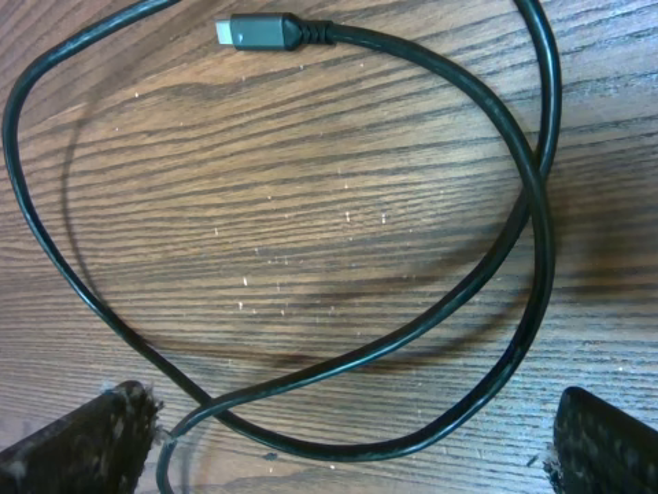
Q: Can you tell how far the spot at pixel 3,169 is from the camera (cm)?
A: 24.5 centimeters, roughly.
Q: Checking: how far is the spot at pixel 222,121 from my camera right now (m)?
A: Maybe 0.167 meters.
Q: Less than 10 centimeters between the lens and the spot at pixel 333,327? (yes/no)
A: No.
